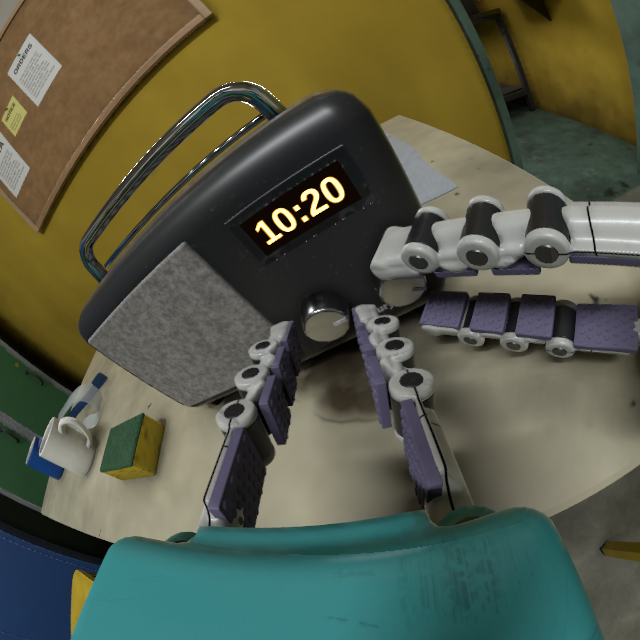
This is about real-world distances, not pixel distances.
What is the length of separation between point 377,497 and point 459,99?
87.3 cm

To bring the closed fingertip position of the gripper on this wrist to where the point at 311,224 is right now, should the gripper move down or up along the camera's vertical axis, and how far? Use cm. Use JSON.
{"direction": "up", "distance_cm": 5.9}

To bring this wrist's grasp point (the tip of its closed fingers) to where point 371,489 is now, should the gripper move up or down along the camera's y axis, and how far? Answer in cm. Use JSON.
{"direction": "down", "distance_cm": 8.1}

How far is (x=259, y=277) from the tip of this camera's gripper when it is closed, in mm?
52

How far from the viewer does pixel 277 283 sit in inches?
6.35

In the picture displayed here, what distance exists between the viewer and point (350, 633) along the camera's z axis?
0.071 feet

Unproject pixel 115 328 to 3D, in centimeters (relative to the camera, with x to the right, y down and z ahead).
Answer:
(-14.1, 0.6, 17.2)

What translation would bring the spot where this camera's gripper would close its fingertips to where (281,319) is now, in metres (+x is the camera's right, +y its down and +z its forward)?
(-0.027, -0.014, 0.031)

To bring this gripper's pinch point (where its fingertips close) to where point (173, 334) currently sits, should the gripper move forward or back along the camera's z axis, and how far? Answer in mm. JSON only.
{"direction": "forward", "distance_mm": 31}

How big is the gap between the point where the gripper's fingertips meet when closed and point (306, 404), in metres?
0.081

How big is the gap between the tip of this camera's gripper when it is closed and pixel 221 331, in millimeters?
73

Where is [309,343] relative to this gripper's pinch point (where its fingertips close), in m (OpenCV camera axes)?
(-0.010, 0.001, 0.048)

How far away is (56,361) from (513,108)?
3777mm

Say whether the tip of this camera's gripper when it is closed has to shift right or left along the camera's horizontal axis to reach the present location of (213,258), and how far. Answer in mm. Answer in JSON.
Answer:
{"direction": "left", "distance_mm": 59}

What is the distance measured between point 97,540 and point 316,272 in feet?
6.526

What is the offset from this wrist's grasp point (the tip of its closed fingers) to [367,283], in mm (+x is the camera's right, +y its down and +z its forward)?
(23, -35, 16)

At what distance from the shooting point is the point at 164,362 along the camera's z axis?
7.86 inches

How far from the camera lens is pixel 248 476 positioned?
0.081 meters

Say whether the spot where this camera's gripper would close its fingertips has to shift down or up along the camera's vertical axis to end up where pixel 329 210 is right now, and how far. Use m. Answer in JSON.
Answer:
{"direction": "up", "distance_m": 0.065}

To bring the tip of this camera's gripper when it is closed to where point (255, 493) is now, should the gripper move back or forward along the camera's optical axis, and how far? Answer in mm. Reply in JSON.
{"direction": "back", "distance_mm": 68}
